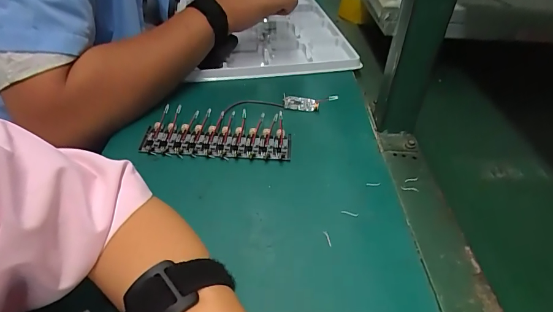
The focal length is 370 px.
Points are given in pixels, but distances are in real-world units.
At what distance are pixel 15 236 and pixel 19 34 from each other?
0.893 feet

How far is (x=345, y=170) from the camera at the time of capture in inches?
15.06

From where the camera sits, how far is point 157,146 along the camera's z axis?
406 mm

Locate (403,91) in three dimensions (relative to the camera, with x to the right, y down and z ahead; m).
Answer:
(0.142, -0.071, 0.411)

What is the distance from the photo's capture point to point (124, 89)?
418 millimetres

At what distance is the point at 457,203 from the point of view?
53.6 cm

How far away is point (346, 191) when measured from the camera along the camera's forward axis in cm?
36.1

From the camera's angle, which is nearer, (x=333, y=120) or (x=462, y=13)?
(x=333, y=120)

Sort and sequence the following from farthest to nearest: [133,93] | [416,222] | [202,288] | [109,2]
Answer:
[109,2] > [133,93] > [416,222] > [202,288]

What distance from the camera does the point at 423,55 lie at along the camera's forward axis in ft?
1.247

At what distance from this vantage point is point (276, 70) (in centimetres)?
53.4

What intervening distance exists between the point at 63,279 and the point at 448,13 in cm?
37.7

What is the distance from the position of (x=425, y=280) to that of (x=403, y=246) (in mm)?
33

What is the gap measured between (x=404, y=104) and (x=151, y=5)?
1.618 ft

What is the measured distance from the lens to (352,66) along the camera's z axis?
55.6 centimetres

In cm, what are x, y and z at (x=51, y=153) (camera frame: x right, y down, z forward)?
(-13.8, -0.1, 22.7)

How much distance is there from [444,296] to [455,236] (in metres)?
0.067

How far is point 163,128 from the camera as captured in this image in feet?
1.386

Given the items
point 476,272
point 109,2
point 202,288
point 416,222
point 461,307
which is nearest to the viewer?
point 202,288

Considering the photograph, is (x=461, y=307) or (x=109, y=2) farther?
(x=109, y=2)

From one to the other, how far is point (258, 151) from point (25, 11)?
0.875 ft

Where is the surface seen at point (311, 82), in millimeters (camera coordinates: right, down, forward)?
(53, -111, 560)

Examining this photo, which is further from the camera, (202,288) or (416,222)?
(416,222)
